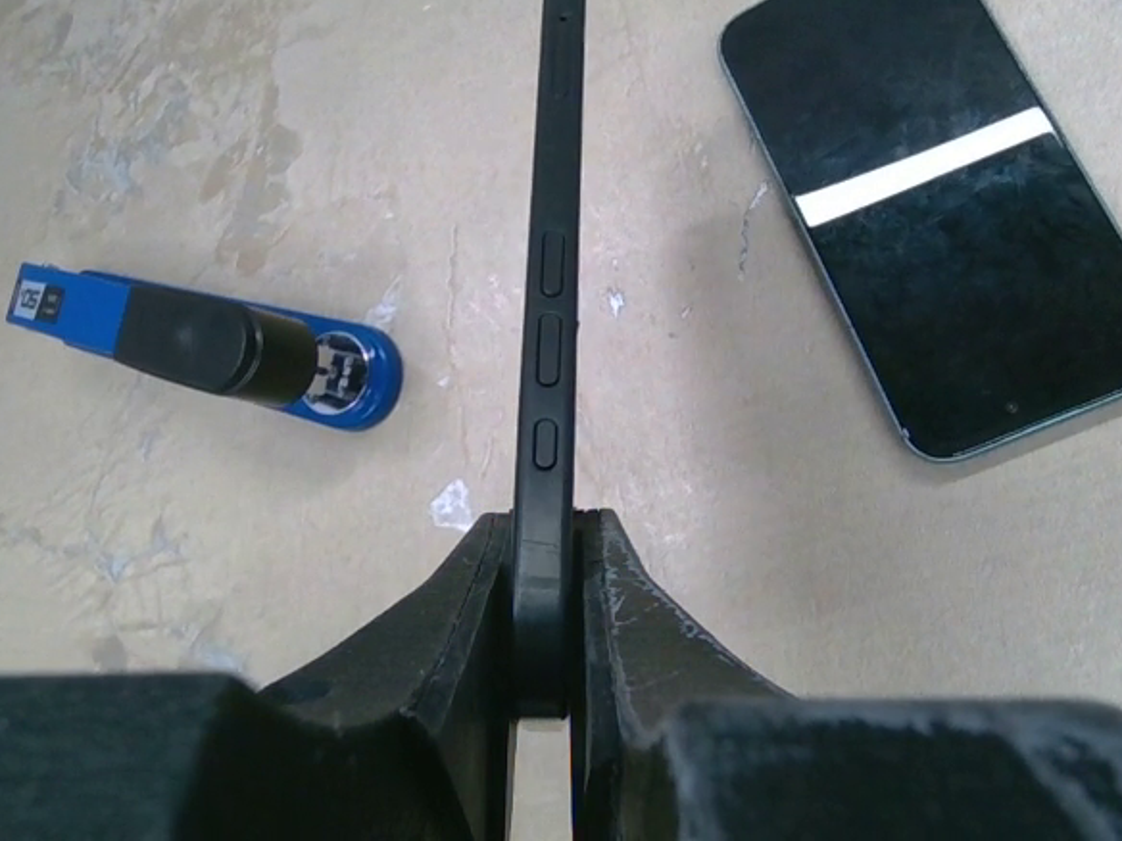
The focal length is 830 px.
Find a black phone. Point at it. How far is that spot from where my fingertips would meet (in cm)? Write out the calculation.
Where the fingertips would meet: at (552, 528), depth: about 14.8 cm
Black phone: at (1005, 313), depth: about 21.3 cm
Ahead = object depth - fingertip depth = 21.3 - 14.8 = 6.5 cm
Right of the fingertips: about 11.4 cm
Down from the fingertips: about -4.4 cm
Straight-line distance = sqrt(ahead^2 + right^2 + down^2) = sqrt(6.5^2 + 11.4^2 + (-4.4)^2) = 13.8 cm
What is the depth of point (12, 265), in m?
0.347
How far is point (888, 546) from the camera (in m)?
0.225
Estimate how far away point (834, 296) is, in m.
0.228
